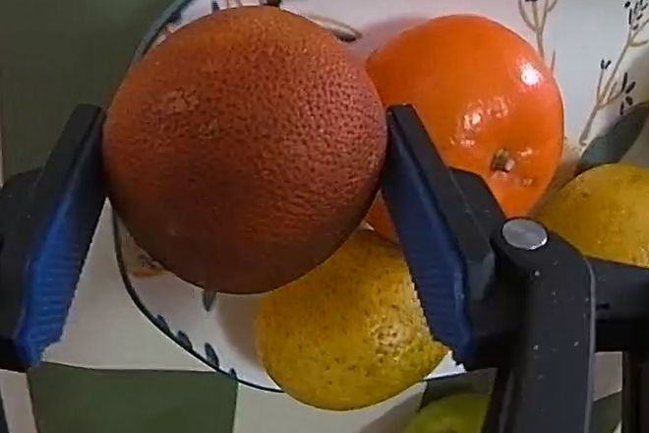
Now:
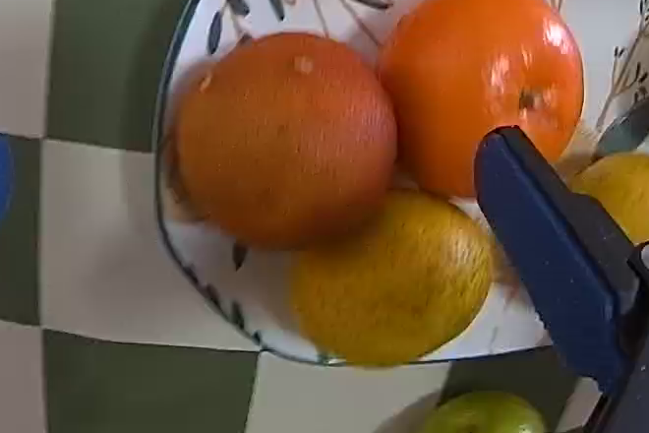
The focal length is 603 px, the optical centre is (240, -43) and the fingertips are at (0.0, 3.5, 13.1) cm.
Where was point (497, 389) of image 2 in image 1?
[473, 393]
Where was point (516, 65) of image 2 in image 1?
[489, 120]
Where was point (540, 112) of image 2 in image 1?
[513, 173]
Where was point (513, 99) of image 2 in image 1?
[485, 162]
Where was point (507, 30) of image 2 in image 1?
[481, 78]
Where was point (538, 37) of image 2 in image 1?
[514, 83]
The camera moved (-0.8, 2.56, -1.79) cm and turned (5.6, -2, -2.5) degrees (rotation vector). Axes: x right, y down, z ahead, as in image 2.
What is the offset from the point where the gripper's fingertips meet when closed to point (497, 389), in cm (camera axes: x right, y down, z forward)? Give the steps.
Match in image 1: (473, 393)
Lens distortion: too large to triangulate
Depth by eye ~ 19.5 cm
Right of the camera ~ 11.2 cm
Down from the camera ~ 18.8 cm
From the fingertips = (right, down, depth) - fingertips = (11.2, 18.8, 19.5) - (0.0, 3.5, 13.1) = (11.2, 15.3, 6.4) cm
Between the fingers? no
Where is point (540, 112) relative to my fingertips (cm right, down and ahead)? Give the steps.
Match in image 1: (513, 173)
Lens distortion: large, but it has little effect on this depth
Corrected for the turn = (513, 173) rotated by (-5.6, 2, 2.5) degrees = (540, 260)
Parallax in y = 260 - 112 = 148 px
Pixels from centre = 260 - (-43) = 303 px
Depth = (focal length * move down - pixels from centre * move ahead) / parallax = (603 * 2.56 - 303 * (-1.79)) / 148 = (1543.68 - (-542.37)) / 148 = 2086.05 / 148 = 14.1 cm
Right of the camera ~ 7.9 cm
Down from the camera ~ 4.1 cm
From the fingertips = (right, down, depth) - fingertips = (7.9, 4.1, 14.1) - (0.0, 3.5, 13.1) = (7.9, 0.6, 1.0) cm
Between the fingers? no
